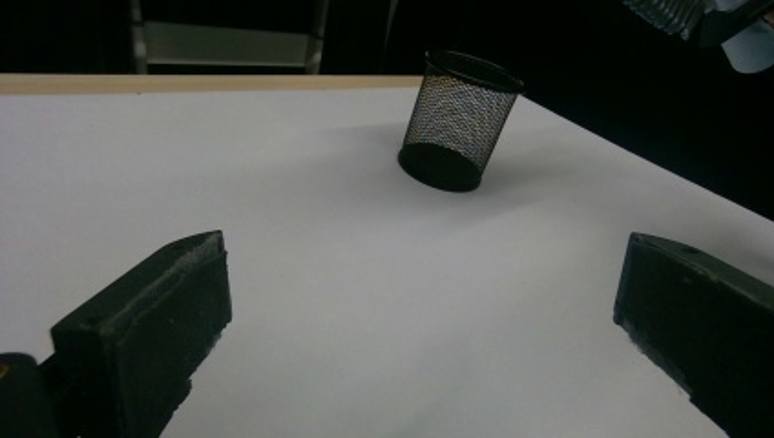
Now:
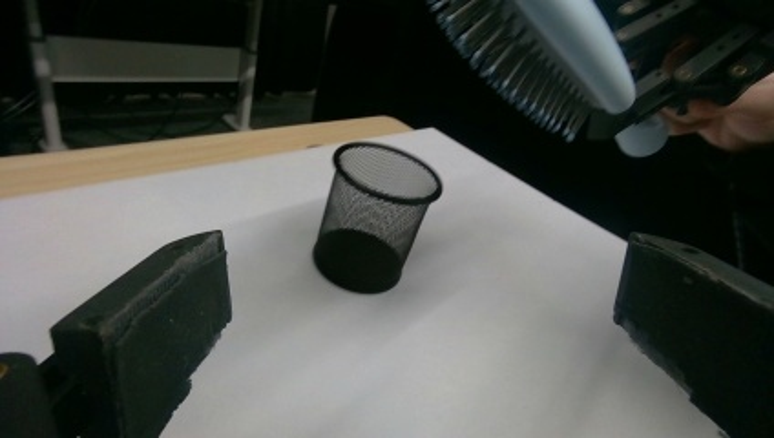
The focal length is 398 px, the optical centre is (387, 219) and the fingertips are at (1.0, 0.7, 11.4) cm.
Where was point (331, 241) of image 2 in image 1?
[414, 150]
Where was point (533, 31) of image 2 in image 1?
out of view
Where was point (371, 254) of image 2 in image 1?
[452, 162]
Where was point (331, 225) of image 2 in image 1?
[414, 136]
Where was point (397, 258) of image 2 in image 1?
[475, 168]
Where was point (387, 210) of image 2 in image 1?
[472, 110]
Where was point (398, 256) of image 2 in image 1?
[477, 166]
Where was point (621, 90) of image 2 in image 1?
out of view
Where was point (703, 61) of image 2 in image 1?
out of view
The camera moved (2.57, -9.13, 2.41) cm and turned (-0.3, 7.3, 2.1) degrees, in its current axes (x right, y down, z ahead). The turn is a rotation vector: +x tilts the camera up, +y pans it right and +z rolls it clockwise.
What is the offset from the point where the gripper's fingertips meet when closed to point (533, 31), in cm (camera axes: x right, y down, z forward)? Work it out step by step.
Match in image 1: out of view, so can't triangulate
Depth by eye ≈ 14.5 cm
Right of the camera = (x - centre x) * depth / focal length = (533 - 387) * 14.5 / 398 = 5.3 cm
Down from the camera = (y - centre y) * depth / focal length = (31 - 219) * 14.5 / 398 = -6.8 cm
Offset = (right, down, depth) - fingertips = (5.3, -6.8, 14.5) - (1.0, 0.7, 11.4) = (4.3, -7.5, 3.1) cm
Between the fingers? no
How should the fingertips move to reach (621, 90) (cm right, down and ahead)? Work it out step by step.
Match in image 1: out of view, so can't triangulate
Depth by eye ≈ 16.4 cm
Right of the camera ≈ 9.8 cm
Down from the camera ≈ -5.4 cm
Offset = (right, down, depth) - fingertips = (9.8, -5.4, 16.4) - (1.0, 0.7, 11.4) = (8.8, -6.1, 5.0) cm
Between the fingers? no
